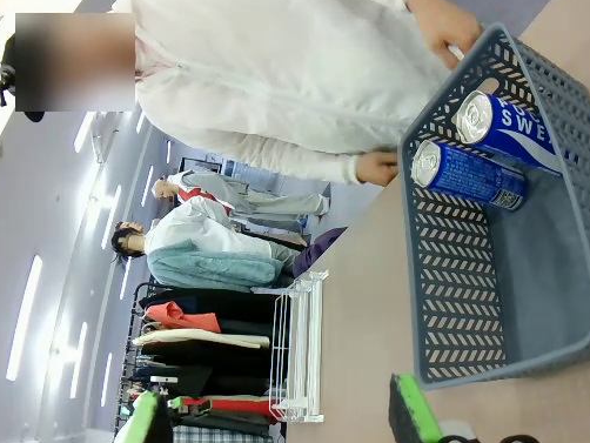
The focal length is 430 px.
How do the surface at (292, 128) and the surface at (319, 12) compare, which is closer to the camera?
the surface at (319, 12)
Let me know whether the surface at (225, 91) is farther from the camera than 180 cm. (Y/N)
N
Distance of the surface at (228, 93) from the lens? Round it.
73 cm
